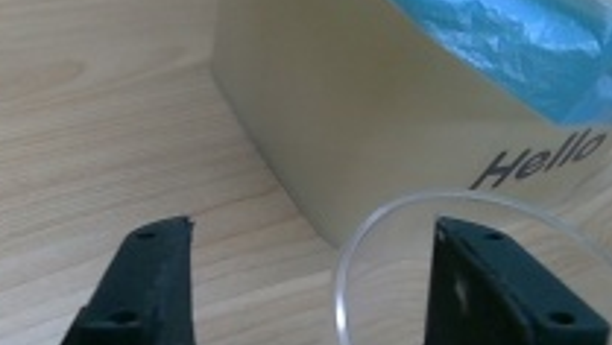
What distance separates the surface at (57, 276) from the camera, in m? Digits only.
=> 0.204
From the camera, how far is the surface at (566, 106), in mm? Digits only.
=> 151
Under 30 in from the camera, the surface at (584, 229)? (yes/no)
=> yes
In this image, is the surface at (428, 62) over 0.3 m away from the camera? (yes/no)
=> no
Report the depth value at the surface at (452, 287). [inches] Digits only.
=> 3.9
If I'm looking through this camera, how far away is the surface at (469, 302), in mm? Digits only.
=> 91
